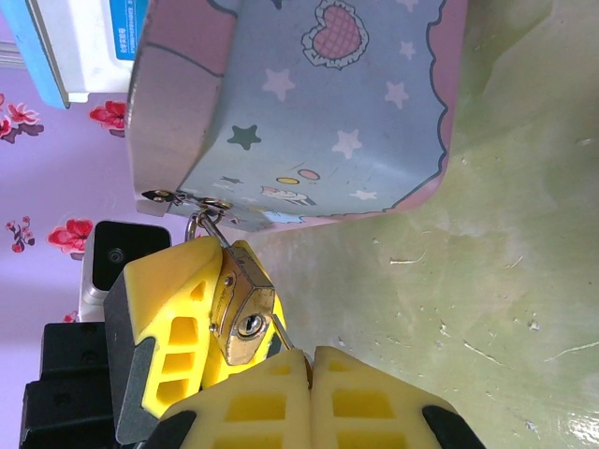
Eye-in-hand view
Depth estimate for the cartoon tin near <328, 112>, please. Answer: 8.2 centimeters
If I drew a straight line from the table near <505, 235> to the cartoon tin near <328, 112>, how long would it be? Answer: 7.3 centimeters
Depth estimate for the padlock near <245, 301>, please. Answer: 10.7 centimeters
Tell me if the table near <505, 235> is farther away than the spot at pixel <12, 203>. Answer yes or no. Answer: no
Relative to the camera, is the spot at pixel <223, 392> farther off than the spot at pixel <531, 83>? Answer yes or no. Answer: no
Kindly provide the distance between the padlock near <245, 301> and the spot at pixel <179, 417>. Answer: 4.6 centimeters
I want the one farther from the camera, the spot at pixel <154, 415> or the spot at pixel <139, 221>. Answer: the spot at pixel <139, 221>
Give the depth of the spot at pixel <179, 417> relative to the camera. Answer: 6.2 centimeters
